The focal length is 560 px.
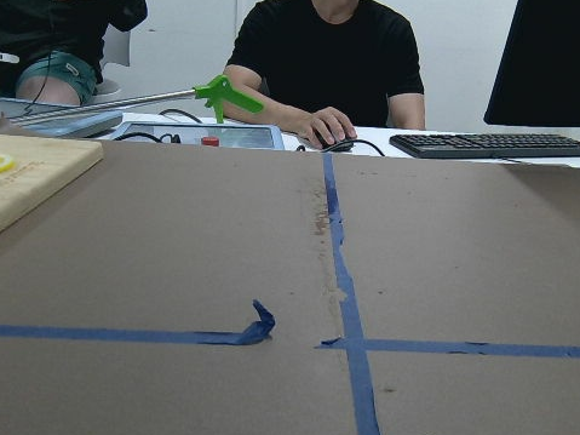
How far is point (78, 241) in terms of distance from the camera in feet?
1.292

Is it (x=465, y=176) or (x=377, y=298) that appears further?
(x=465, y=176)

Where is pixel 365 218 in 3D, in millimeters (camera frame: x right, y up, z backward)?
(63, -1, -468)

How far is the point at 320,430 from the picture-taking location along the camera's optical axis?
0.230 m

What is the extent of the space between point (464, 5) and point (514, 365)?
2440 millimetres

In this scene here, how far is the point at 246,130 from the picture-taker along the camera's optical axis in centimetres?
108.9

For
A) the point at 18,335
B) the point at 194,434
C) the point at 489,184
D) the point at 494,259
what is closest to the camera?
the point at 194,434

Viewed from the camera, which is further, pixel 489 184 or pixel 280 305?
pixel 489 184

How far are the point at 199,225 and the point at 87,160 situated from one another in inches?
6.89

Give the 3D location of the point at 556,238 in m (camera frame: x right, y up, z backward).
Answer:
(0.219, -0.017, -0.450)

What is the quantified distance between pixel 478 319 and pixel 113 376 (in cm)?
20.2

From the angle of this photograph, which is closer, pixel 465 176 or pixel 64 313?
pixel 64 313

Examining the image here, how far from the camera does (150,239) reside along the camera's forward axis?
1.329 feet

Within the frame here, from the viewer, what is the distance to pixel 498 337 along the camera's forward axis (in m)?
0.303

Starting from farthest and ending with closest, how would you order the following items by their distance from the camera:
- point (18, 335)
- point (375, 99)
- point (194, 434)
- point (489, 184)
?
point (375, 99) > point (489, 184) > point (18, 335) > point (194, 434)

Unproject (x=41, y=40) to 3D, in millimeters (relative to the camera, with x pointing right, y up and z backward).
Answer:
(-675, 481, -1580)

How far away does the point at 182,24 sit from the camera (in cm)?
243.4

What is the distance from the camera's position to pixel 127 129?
1042 mm

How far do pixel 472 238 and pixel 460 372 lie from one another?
0.189m

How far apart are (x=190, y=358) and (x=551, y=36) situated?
0.621 meters

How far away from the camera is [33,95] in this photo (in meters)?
1.474

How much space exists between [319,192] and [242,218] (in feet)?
0.336

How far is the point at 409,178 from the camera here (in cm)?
58.5
